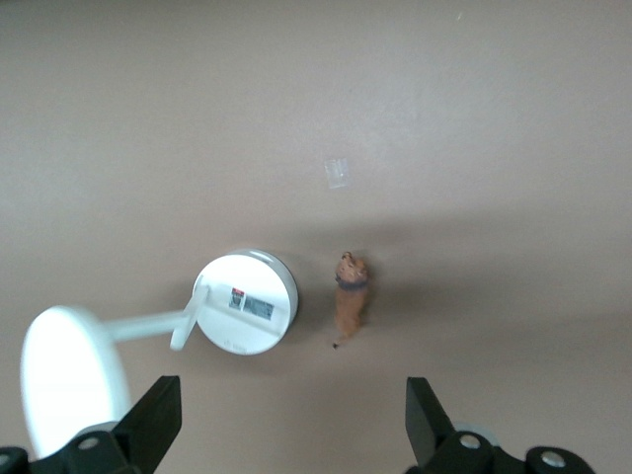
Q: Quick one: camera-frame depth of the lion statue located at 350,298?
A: 383 mm
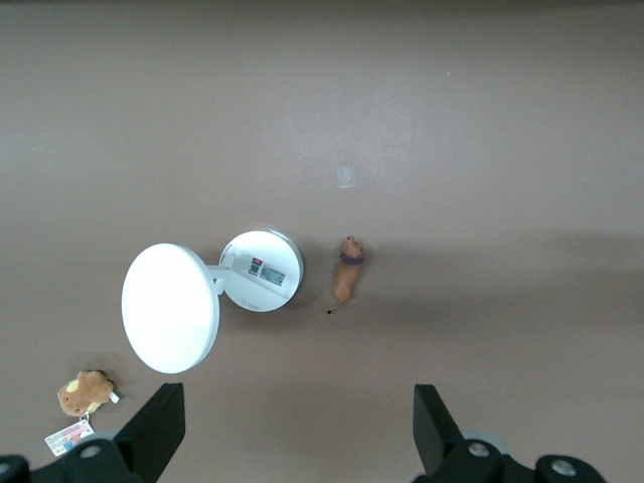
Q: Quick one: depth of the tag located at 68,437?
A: 650 mm
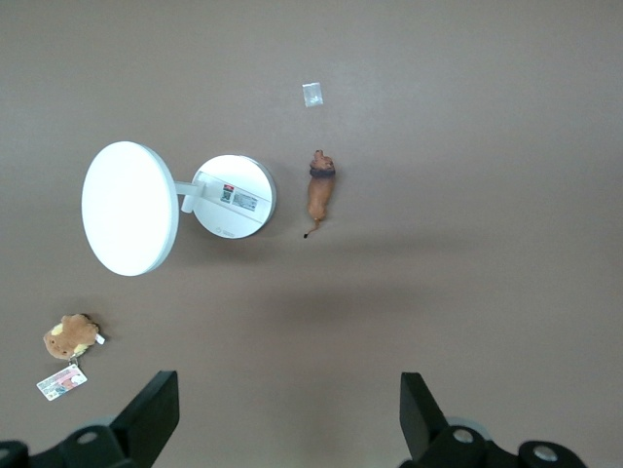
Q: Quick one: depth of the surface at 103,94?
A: 544 mm
